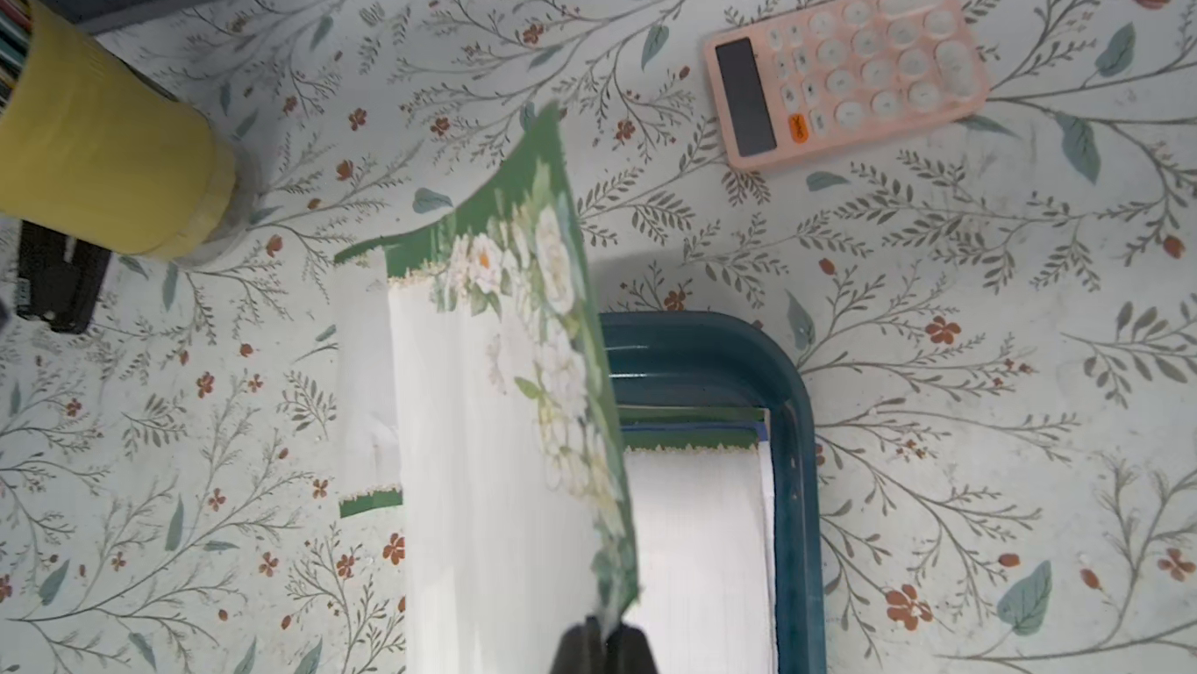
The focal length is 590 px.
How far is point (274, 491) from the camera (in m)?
0.389
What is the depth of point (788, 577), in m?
0.282
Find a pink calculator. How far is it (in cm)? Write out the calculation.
Pixel: (856, 68)
Edge pixels: (718, 113), (973, 37)
Apparent size = √((973 − 718)² + (113 − 37)²) = 266 px
Actual size ≈ 14.3 cm
Distance = focal length × actual size / apparent size = 590 × 14.3 / 266 = 31.7 cm
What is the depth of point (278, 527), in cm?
38.1
